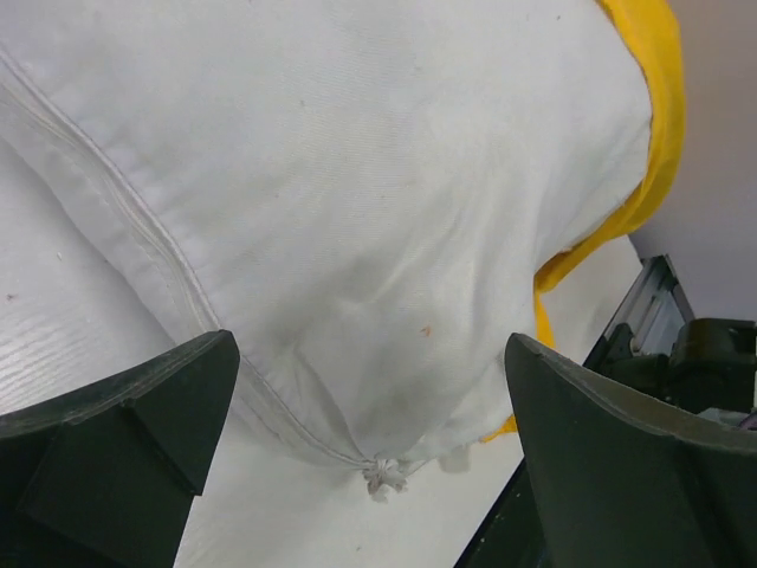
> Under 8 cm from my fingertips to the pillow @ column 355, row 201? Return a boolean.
true
